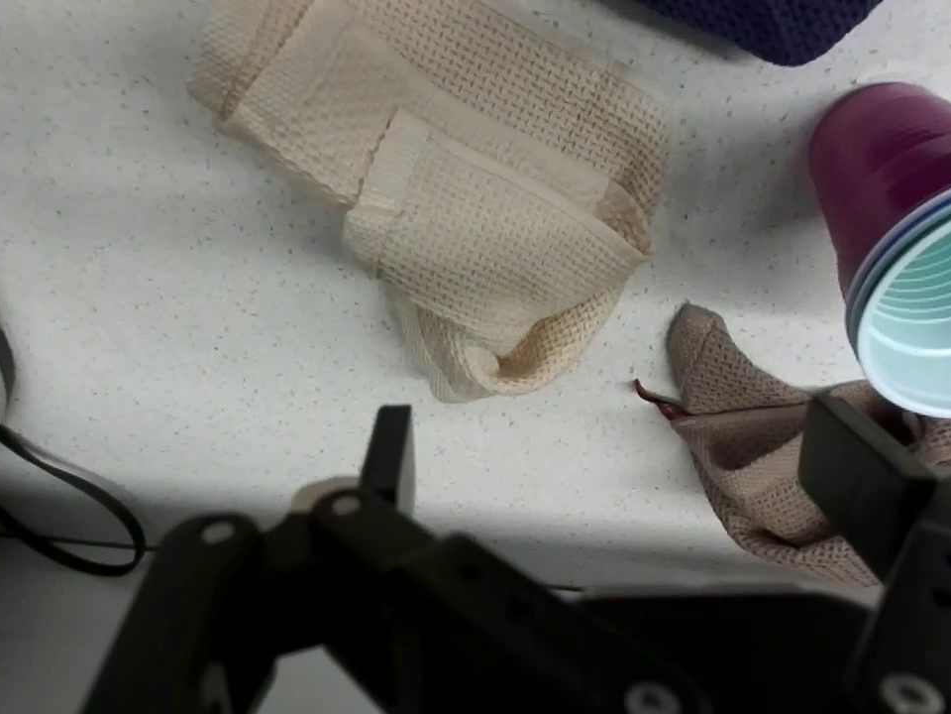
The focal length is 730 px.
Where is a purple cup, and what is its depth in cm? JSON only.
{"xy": [898, 145], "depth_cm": 27.1}
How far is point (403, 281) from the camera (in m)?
0.318
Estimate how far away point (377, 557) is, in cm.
9.9
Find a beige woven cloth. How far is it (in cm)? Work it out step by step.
Position in the image: (459, 127)
Edges: (344, 223), (567, 43)
Size in the image = sqrt((567 - 344)^2 + (223 - 43)^2) = 287 px
Physical size ≈ 12.4 cm
Distance = focal length * physical size / size in the image = 730 * 12.4 / 287 = 31.5 cm
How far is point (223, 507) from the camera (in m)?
0.545
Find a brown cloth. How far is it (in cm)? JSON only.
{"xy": [740, 424], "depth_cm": 41.1}
